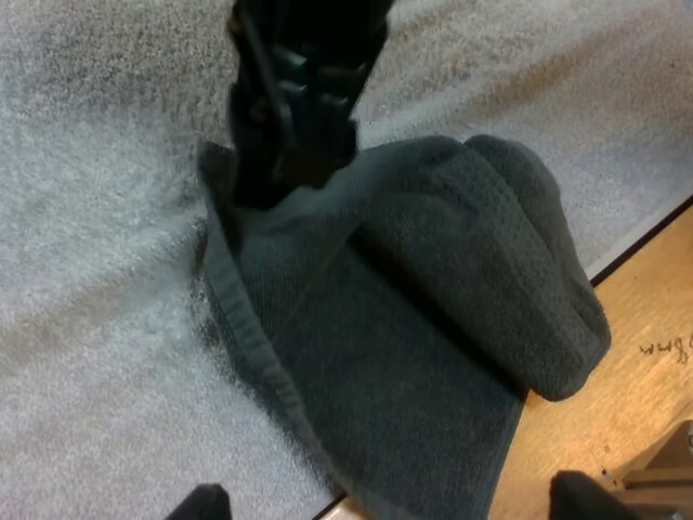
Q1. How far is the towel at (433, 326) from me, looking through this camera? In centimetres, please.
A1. 35.2

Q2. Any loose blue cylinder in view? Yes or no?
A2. no

